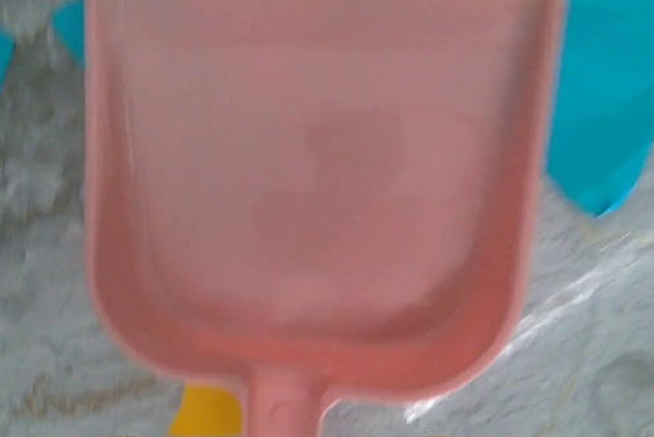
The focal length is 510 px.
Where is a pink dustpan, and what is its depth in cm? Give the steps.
Position in the image: (313, 168)
Endpoints: (91, 283), (521, 289)
Apparent span = sqrt((521 - 91)^2 + (289 - 283)^2) = 430 px
True span ≈ 13.6 cm
Depth = focal length * true span / apparent span = 510 * 13.6 / 430 = 16.1 cm
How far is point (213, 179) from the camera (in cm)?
18.3
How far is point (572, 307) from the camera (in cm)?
17.4
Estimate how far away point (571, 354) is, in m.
0.18
